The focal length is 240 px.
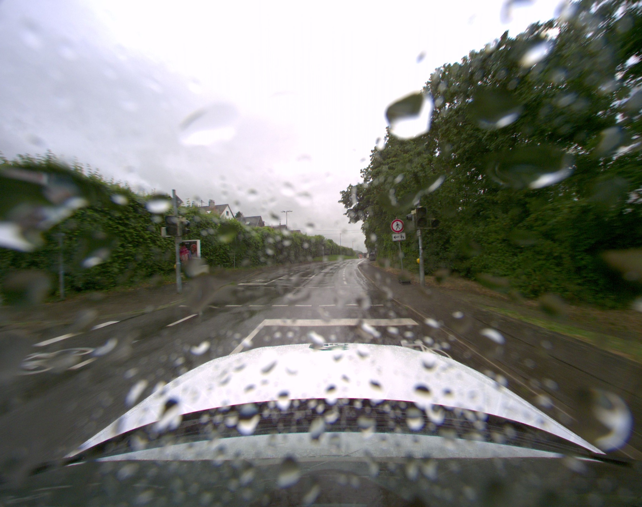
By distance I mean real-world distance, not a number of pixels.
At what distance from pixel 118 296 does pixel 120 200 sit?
3752 mm

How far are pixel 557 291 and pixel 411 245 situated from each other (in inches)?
268

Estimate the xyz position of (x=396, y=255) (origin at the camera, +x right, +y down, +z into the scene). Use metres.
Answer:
(5.14, 0.23, 17.34)

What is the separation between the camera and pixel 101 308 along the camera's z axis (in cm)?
700

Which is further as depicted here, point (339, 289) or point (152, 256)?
point (152, 256)

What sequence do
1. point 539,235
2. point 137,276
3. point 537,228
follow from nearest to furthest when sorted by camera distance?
1. point 537,228
2. point 539,235
3. point 137,276

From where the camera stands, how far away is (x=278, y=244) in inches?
1188

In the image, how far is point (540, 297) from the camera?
23.0 ft

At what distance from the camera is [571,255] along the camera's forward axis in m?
6.42

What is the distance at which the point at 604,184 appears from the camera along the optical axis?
5248 millimetres

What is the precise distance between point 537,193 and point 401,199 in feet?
24.1

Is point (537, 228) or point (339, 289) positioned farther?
point (339, 289)

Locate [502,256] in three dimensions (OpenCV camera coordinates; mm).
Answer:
(5851, 129, 7937)

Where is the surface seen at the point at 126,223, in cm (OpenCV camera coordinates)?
(-807, -115, 975)

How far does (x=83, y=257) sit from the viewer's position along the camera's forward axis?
26.7ft

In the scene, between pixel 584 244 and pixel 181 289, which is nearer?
pixel 584 244

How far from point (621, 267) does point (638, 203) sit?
4.74ft

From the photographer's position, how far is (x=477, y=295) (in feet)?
25.1

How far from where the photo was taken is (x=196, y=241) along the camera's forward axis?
13376mm

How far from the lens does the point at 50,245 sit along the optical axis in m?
7.34

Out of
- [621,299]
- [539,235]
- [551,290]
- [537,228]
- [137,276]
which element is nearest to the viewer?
[621,299]

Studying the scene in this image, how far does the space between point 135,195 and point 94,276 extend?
11.9 feet

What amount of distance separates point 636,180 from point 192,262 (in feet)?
53.0
